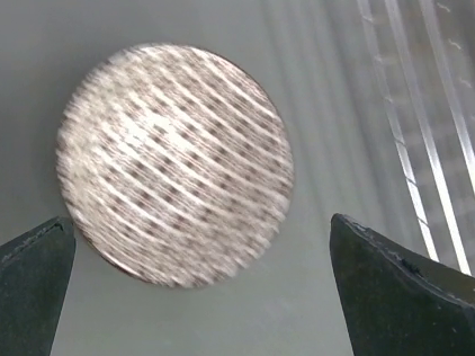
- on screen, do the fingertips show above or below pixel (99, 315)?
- Above
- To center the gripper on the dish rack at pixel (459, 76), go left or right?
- Right
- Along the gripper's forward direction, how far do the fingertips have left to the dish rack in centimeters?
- 22.6 cm
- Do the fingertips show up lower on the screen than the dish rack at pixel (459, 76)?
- Yes
